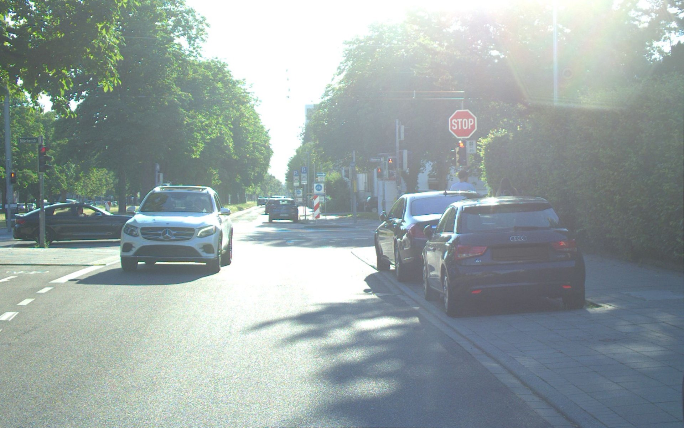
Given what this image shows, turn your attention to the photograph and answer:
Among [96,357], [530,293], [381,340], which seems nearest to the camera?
[96,357]

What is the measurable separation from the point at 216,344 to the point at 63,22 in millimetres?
17705

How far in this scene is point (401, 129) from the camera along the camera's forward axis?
207 feet

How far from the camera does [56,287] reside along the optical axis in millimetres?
19632

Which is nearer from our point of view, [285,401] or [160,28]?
[285,401]

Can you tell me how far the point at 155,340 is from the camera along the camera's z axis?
12.8m

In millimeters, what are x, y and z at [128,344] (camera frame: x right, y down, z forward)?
(-2147, 1358, 12394)

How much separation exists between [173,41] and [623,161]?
47.6 meters

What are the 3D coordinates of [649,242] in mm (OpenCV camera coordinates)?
(5359, 566, 21095)

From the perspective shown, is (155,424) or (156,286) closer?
(155,424)

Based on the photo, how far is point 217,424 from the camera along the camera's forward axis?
813 centimetres

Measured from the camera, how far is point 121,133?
6440cm

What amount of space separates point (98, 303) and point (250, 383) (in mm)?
7419

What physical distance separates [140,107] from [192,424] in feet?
207

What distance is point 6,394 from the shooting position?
368 inches

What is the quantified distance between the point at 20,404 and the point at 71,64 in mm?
23025

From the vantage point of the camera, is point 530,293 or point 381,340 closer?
point 381,340

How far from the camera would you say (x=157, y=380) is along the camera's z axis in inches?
395

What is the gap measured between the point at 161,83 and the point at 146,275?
47.3 metres

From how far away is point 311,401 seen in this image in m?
8.99

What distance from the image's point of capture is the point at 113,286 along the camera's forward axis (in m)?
19.6

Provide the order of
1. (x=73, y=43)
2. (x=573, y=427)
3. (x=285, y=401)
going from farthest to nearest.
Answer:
(x=73, y=43) > (x=285, y=401) > (x=573, y=427)

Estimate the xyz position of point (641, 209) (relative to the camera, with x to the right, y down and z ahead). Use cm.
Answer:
(528, 0, 2141)
